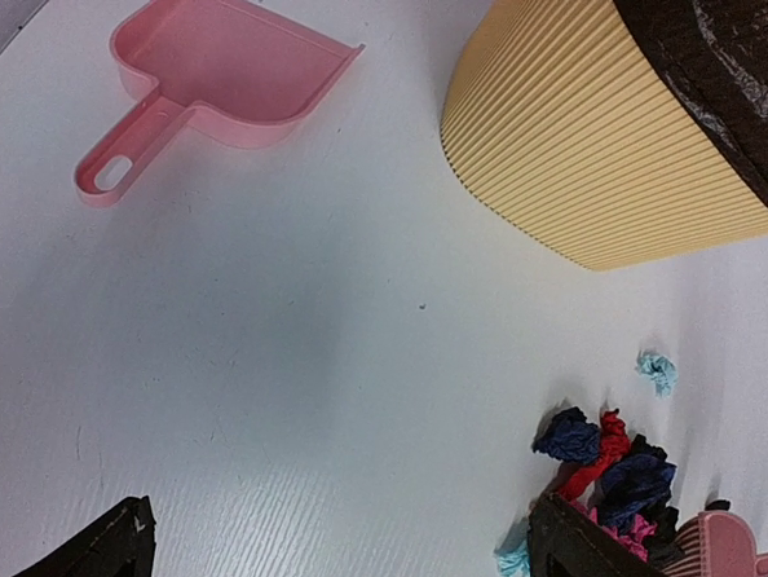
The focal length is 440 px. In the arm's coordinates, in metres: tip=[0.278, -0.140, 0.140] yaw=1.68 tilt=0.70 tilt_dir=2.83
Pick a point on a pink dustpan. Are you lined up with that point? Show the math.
Pink dustpan: pixel (229, 70)
Going straight down, the gripper lands at: (256, 449)
Error right in the picture: about -0.031 m
Error up in the picture: about 0.231 m
Picture right, in the arm's axes = (cos(yaw), sin(yaw)) = (cos(1.68), sin(1.68)) = (-0.109, 0.994)
Picture up, in the arm's axes = (-sin(yaw), cos(yaw)) = (-0.994, -0.109)
Move = error right * picture right + error up * picture up = -0.031 * (-0.109, 0.994) + 0.231 * (-0.994, -0.109) = (-0.226, -0.056) m
Target = tip + move = (0.278, -0.140) + (-0.226, -0.056) = (0.052, -0.196) m
Length of the move = sqrt((-0.226)^2 + (-0.056)^2) = 0.233 m
Lined up (within 0.02 m)? 0.233 >= 0.02, so no
